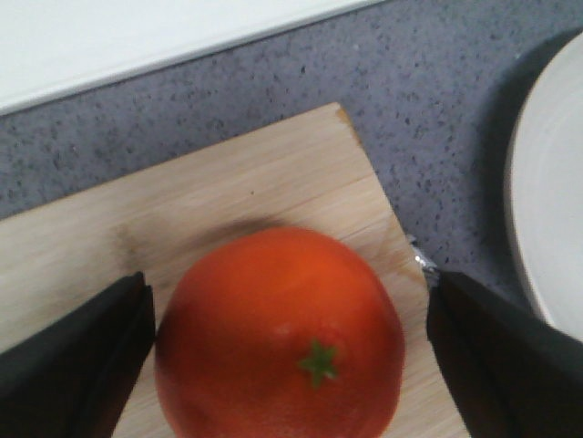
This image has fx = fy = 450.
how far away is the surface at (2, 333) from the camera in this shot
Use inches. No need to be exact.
6 inches.

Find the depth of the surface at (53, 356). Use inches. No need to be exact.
3 inches.

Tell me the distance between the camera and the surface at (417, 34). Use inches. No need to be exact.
9 inches.

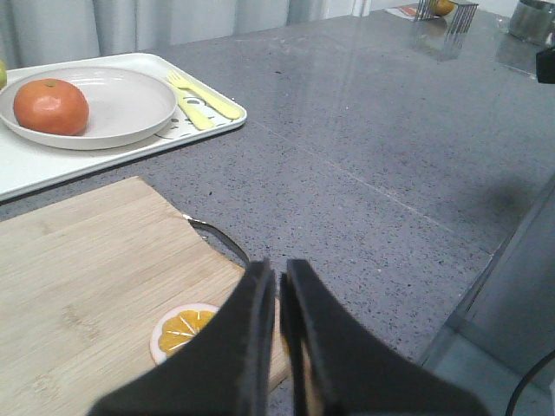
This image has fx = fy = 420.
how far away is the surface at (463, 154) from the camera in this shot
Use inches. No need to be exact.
23 inches.

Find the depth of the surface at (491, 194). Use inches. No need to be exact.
20 inches.

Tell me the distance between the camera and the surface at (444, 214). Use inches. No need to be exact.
18 inches.

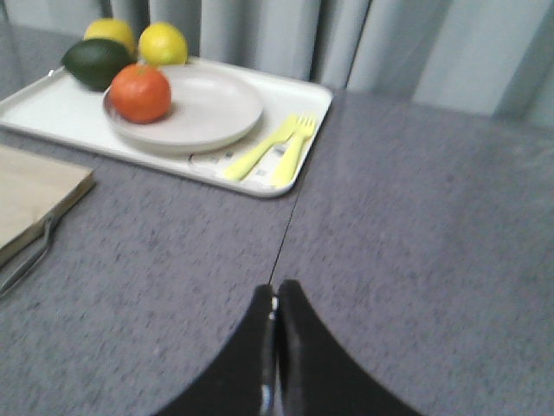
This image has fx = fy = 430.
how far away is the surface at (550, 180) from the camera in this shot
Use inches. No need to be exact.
21 inches.

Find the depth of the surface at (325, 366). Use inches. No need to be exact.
3 inches.

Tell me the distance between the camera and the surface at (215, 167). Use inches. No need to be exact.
19 inches.

